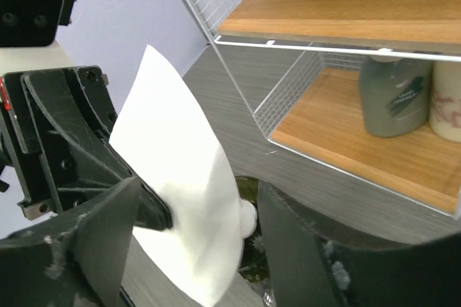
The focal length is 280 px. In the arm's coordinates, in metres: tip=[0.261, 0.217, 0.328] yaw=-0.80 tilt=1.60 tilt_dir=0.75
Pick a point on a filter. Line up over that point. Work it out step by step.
Filter: at (186, 185)
Where the gripper would land: (196, 185)
Error right in the picture ~ -0.006 m
Error up in the picture ~ 0.001 m
Picture right, in the arm's axes = (cos(yaw), sin(yaw)) = (cos(-0.80), sin(-0.80)) = (0.697, -0.717)
Picture up, in the arm's axes = (-sin(yaw), cos(yaw)) = (0.717, 0.697)
Move = error right * picture right + error up * picture up = -0.006 * (0.697, -0.717) + 0.001 * (0.717, 0.697) = (-0.003, 0.005) m
New position = tip + move = (0.261, 0.217) + (-0.003, 0.005) = (0.258, 0.222) m
Length of the move = sqrt((-0.003)**2 + 0.005**2) = 0.006 m
Already lined up (within 0.02 m)? 0.006 < 0.02, so yes
